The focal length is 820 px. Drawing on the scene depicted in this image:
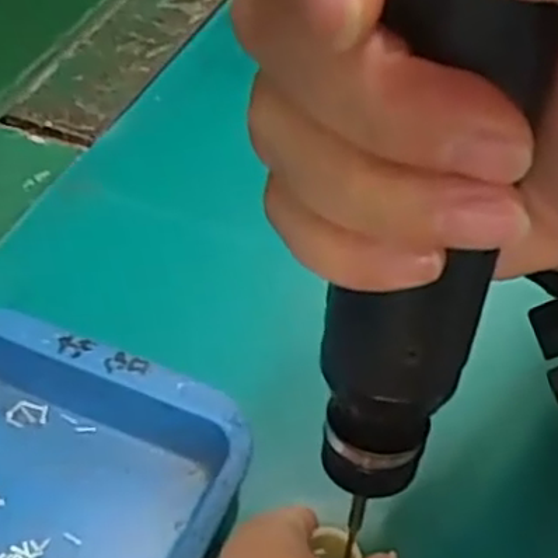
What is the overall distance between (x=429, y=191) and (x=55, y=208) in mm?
260

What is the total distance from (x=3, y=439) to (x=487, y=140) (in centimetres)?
21.9

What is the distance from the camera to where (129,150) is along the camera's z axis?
0.39 meters

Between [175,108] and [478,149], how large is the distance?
1.001 ft

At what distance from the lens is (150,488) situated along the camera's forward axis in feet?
0.92

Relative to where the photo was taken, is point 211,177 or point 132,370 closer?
point 132,370

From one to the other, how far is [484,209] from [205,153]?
0.892ft

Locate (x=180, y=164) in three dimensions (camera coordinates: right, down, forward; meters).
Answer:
(-0.045, -0.053, 0.384)

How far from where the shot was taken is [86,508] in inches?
10.76

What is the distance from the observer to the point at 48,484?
0.911 ft

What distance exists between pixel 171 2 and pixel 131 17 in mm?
30

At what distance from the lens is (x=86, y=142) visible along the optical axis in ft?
1.30

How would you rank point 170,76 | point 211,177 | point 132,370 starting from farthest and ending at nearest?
point 170,76 > point 211,177 > point 132,370

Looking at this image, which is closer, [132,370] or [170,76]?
[132,370]

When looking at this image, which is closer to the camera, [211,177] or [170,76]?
[211,177]

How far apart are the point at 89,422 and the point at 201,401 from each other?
0.145 feet

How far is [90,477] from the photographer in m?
0.28

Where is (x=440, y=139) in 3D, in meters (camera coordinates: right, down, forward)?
(0.025, -0.022, 0.125)

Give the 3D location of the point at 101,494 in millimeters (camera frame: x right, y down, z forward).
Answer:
(-58, 71, 277)

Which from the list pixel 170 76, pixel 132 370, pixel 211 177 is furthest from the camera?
pixel 170 76

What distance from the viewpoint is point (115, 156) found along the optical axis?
1.262 feet

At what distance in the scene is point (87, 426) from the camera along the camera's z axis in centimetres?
29.3

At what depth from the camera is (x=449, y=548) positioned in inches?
10.83
